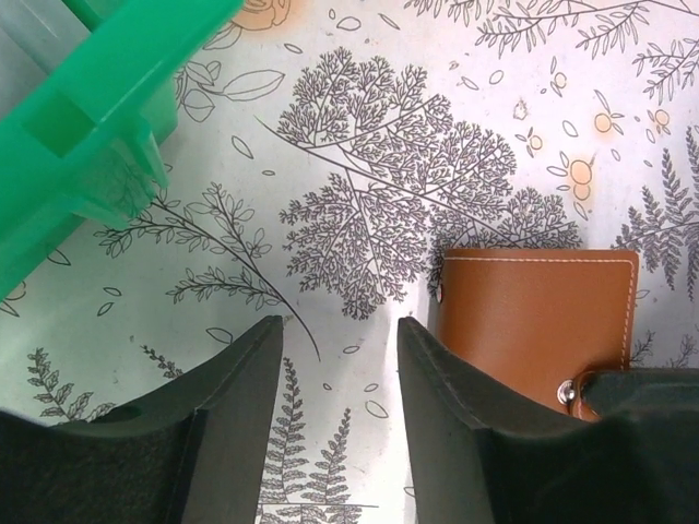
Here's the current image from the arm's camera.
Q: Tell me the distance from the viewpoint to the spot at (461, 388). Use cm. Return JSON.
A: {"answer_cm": 8.9}
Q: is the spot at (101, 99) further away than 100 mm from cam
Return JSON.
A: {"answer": false}
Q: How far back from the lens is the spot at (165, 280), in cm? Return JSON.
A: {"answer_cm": 14.1}
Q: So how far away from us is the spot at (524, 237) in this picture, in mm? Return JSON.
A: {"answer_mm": 182}
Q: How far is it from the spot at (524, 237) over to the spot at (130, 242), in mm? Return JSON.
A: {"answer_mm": 140}
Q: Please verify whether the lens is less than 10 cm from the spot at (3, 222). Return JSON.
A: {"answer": true}
